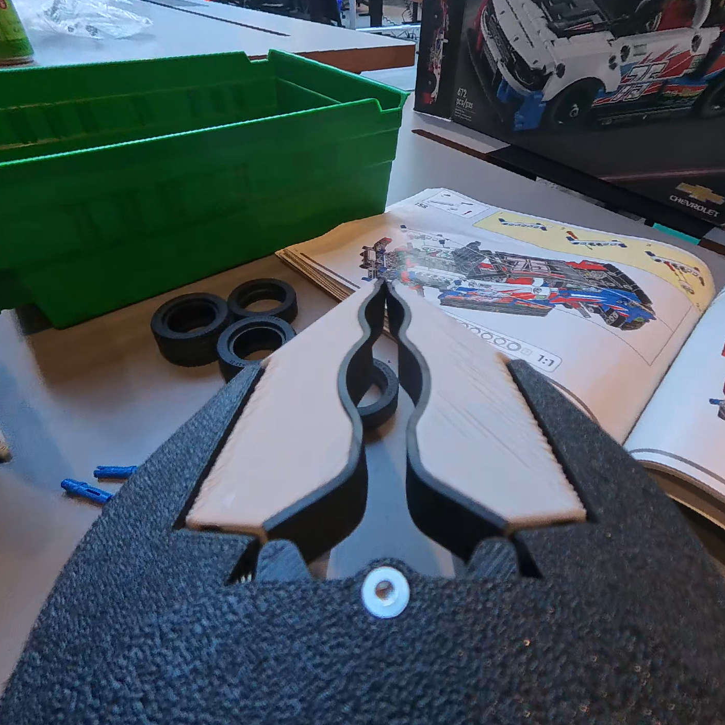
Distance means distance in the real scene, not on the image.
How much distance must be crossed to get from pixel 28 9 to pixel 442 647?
30.71 inches

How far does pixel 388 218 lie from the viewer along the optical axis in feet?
1.142

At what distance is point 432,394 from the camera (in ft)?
0.289

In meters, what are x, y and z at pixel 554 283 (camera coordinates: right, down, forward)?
(0.125, -0.052, 0.258)

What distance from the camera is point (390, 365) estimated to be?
24.8 cm

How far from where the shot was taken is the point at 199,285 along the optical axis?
301 mm

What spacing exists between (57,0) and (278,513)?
2.476 feet

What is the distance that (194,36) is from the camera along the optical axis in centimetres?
65.2

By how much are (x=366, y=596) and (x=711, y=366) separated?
23.0 cm

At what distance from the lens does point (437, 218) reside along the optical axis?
351 mm

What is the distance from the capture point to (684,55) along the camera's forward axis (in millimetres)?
333

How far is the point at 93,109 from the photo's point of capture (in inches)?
13.99

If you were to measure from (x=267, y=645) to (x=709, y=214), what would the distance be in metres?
0.503

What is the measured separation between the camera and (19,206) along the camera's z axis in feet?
0.683

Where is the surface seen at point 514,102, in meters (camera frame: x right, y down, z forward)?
(0.192, -0.328, 0.483)

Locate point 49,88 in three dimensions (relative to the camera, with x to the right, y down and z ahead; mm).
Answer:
(-250, -222, 333)

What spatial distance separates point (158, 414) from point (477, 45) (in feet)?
1.862

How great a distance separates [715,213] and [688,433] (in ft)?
1.068
